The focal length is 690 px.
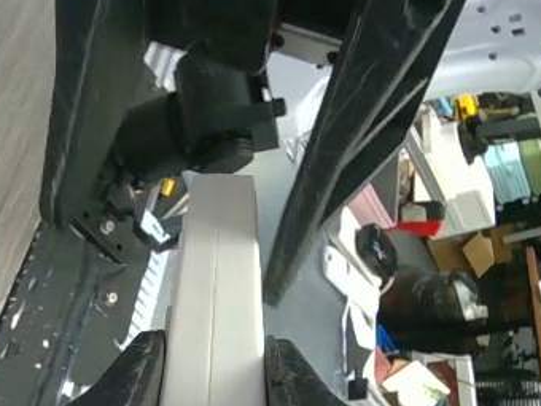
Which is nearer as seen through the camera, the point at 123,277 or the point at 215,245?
the point at 215,245

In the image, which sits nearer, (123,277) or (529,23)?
(529,23)

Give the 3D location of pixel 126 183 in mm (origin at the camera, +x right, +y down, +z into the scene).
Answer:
(-117, -15, 553)

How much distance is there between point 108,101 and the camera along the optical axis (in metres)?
0.19

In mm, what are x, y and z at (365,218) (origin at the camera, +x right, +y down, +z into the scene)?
(135, 25, 1012)

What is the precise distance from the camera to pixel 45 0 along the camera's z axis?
54.4 cm

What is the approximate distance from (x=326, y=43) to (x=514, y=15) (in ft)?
1.06

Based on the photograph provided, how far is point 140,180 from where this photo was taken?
555 millimetres

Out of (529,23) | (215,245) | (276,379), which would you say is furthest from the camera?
(529,23)

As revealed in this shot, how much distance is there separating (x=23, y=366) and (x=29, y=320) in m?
0.03

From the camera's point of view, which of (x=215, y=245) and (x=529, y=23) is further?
(x=529, y=23)

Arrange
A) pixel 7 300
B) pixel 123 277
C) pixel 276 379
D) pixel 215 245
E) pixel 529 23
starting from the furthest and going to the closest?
1. pixel 123 277
2. pixel 529 23
3. pixel 7 300
4. pixel 215 245
5. pixel 276 379

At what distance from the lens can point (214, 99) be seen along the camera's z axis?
494 mm

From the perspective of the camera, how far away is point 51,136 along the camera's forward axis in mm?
171

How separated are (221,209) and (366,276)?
0.81 meters

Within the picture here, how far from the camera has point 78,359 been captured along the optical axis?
1.522ft

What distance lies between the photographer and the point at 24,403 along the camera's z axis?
41.4 centimetres

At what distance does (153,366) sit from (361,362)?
792 mm

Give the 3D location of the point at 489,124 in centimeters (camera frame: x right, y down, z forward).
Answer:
(45.4, -16.0, 148.8)

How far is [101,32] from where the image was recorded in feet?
0.55

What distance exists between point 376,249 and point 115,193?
51.0cm

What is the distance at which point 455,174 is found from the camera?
1.50 meters

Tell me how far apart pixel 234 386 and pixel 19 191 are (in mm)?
385
